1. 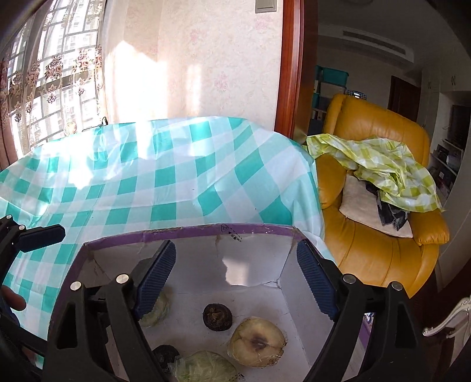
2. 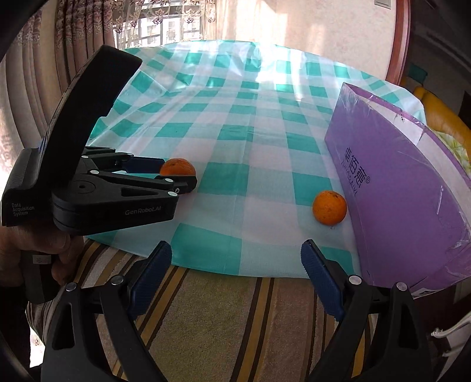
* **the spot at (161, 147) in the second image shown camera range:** 25.9 centimetres
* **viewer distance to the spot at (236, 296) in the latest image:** 11.5 centimetres
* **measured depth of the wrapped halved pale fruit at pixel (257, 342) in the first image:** 14.6 centimetres
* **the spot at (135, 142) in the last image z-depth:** 27.0 centimetres
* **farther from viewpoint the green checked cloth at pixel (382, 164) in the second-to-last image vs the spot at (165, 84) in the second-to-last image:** the spot at (165, 84) in the second-to-last image
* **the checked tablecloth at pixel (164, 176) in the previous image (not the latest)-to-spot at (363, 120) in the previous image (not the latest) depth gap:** 42.4 centimetres
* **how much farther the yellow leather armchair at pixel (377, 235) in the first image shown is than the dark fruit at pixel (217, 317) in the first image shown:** 41.7 centimetres
